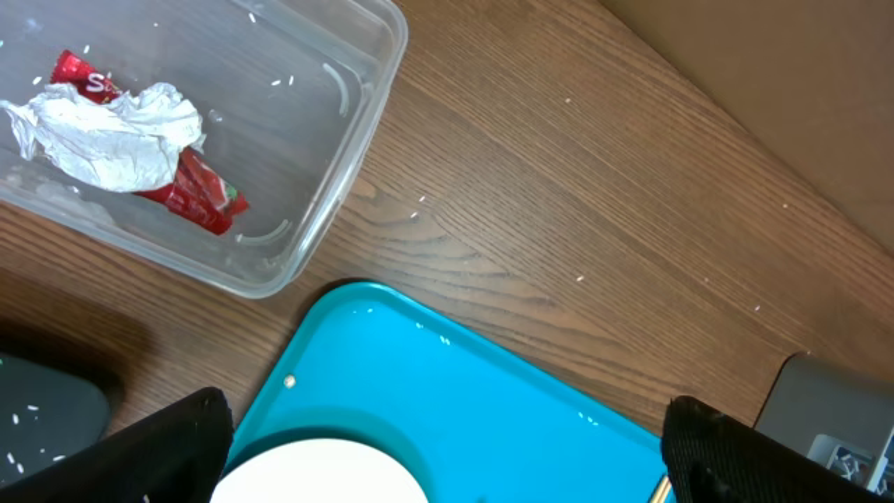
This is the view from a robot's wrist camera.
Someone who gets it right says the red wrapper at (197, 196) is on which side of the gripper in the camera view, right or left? left
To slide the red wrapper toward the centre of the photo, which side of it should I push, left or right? left
